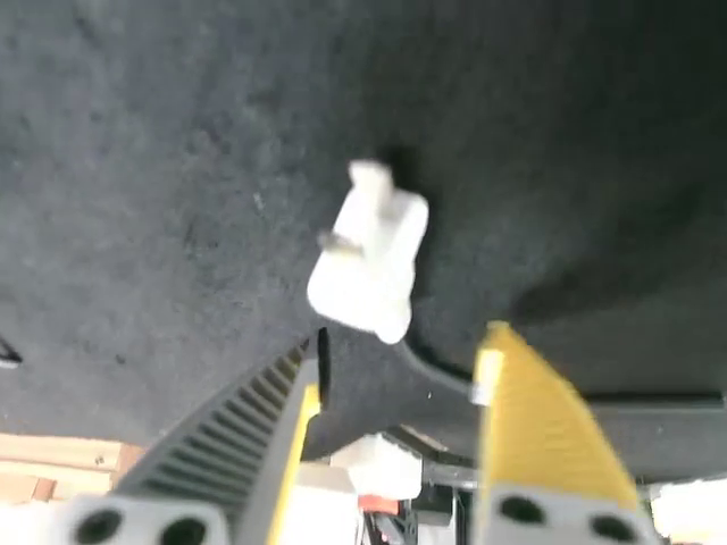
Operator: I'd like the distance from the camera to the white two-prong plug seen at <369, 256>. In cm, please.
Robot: Roughly 10.1 centimetres.
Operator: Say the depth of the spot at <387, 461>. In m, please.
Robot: Roughly 0.245 metres.
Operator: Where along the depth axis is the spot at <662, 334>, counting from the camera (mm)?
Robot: Roughly 129 millimetres.
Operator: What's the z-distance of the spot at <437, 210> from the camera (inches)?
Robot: Roughly 3.8 inches.
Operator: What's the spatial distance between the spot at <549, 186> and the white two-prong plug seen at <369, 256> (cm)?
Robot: Roughly 3.5 centimetres.
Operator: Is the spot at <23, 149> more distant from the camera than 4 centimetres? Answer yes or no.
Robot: Yes.
